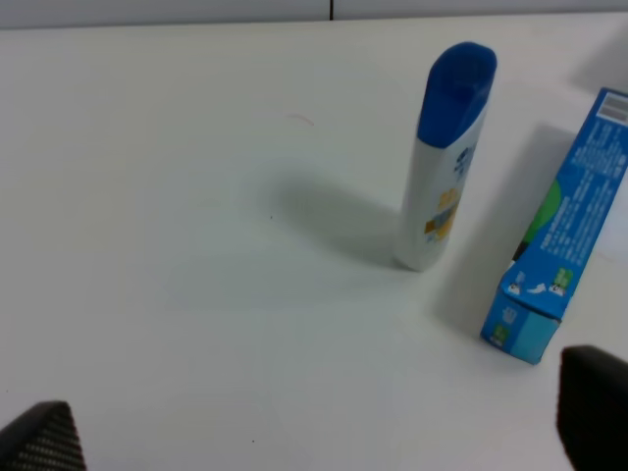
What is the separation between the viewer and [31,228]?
488 mm

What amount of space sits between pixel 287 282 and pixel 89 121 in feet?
0.873

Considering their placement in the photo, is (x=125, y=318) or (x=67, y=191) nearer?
(x=125, y=318)

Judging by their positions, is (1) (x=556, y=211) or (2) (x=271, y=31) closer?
(1) (x=556, y=211)

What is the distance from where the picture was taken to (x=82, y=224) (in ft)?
1.612

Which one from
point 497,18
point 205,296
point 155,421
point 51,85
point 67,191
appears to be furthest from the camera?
point 497,18

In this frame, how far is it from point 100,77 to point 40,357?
0.317 m

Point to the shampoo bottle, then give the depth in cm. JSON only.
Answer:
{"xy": [445, 157], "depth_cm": 36.0}

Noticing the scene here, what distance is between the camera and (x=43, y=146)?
21.57 inches

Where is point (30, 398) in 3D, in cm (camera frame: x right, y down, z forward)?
(-19.1, 10.6, 39.8)

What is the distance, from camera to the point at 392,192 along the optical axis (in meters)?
0.516

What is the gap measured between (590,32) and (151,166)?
494 millimetres

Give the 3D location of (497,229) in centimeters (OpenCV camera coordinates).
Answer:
(14.6, -0.8, 49.1)

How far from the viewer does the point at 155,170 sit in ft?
1.740

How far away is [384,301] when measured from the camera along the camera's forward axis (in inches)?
17.63

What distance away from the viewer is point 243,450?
378 mm

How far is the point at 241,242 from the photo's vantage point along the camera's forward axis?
1.578ft

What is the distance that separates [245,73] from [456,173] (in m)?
0.317
